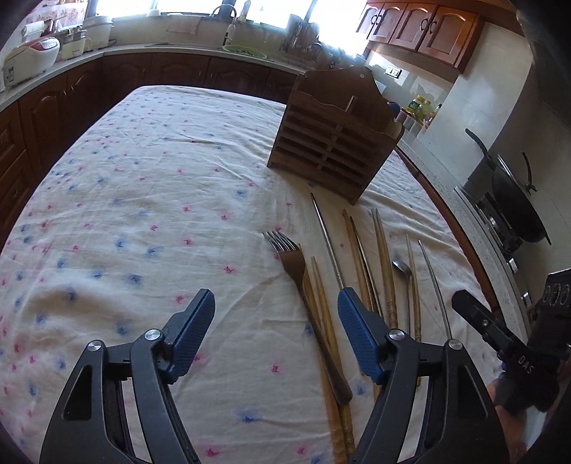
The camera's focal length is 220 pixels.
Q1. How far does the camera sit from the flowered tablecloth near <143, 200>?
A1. Close to 189 millimetres.

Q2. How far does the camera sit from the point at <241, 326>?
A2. Close to 149 millimetres.

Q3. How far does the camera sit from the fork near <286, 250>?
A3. Close to 206 millimetres.

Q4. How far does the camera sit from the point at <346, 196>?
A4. Close to 305 millimetres.

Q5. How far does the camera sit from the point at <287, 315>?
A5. Close to 167 millimetres.

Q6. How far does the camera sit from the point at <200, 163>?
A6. Close to 251 millimetres.

